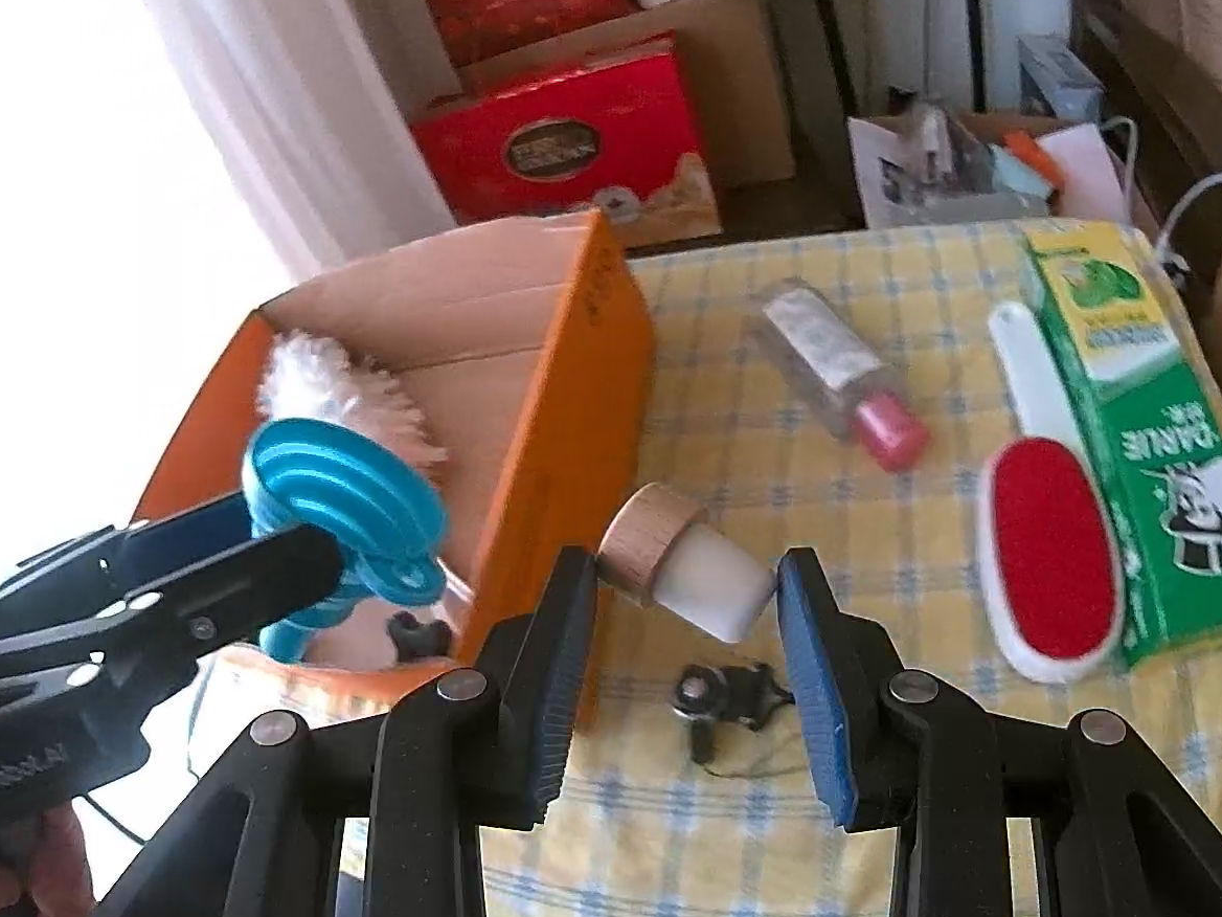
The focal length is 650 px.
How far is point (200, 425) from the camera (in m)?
0.344
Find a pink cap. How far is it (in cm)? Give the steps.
Position in the image: (884, 425)
Opposite edges: (860, 401), (917, 461)
Size in pixels = sqrt((917 - 860)^2 + (461 - 401)^2) = 83 px
Actual size ≈ 3.8 cm
Distance from the camera = focal length * actual size / size in pixels = 650 * 3.8 / 83 = 29.8 cm
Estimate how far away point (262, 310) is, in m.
0.405
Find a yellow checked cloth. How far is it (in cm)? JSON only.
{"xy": [657, 865], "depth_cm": 19.6}
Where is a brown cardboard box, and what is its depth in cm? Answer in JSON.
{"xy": [732, 75], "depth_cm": 69.2}
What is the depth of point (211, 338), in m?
0.458
